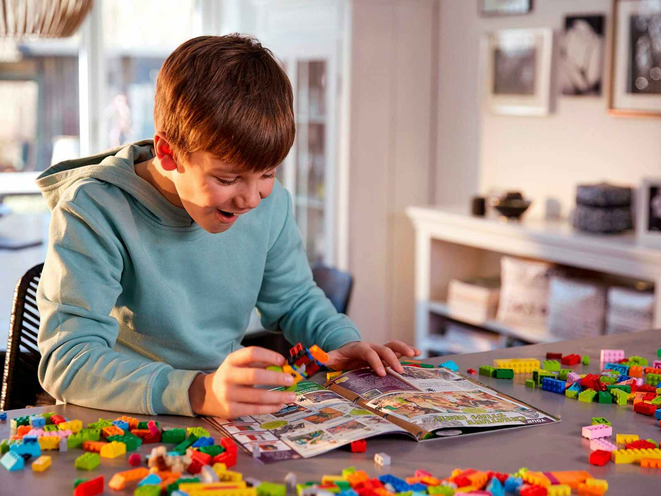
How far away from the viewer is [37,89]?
4.18 meters

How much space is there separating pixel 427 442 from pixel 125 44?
3720 millimetres

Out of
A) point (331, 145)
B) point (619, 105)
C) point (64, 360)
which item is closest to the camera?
point (64, 360)

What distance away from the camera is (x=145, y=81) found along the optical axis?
14.5ft

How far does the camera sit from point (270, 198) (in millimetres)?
1637

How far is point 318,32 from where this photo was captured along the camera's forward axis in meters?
4.07

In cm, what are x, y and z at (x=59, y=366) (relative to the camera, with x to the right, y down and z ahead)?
(-40, 17, 119)

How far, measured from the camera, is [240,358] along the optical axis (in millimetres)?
1072

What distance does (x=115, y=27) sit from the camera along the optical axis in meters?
4.29

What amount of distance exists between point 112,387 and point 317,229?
10.3 ft

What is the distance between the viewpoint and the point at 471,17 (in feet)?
12.6

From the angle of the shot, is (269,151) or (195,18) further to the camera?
(195,18)

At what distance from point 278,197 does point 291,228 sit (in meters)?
0.07

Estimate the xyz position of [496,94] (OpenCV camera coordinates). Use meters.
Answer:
(0.76, -0.70, 3.74)

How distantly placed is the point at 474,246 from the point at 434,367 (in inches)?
98.3

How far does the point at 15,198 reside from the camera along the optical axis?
418 cm

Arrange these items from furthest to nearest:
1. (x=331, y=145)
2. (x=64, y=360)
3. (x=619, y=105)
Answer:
(x=331, y=145) → (x=619, y=105) → (x=64, y=360)

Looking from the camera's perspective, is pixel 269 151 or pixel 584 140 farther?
pixel 584 140

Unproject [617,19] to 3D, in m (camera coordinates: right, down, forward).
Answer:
(1.11, -0.88, 3.13)

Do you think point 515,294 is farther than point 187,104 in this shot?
Yes

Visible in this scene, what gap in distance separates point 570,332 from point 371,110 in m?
1.52

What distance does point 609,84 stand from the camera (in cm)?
320

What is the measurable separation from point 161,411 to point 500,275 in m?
2.77
